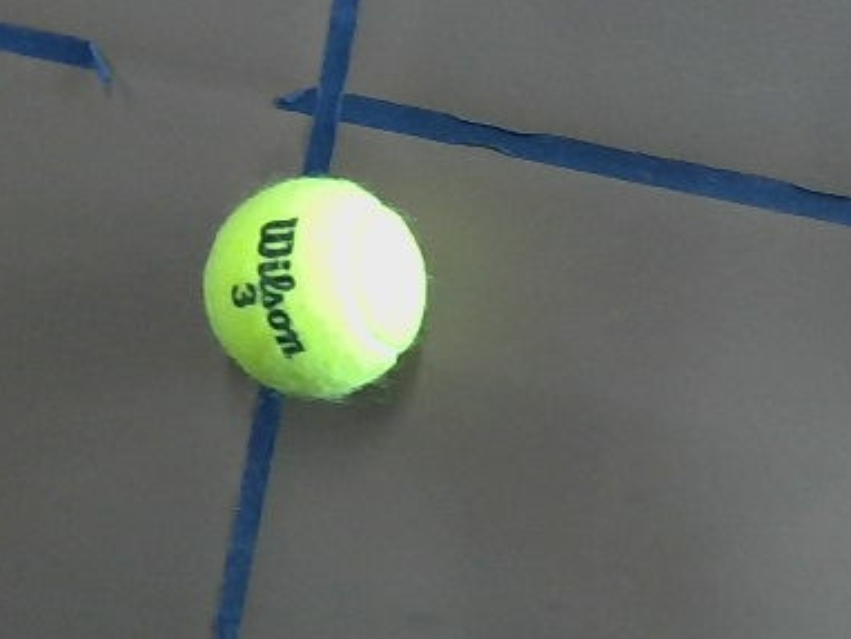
Does a 6 inches opening suffice to grasp the ball across its width? True or false? true
Please report the distance between the lens and the ball. 11.8 inches
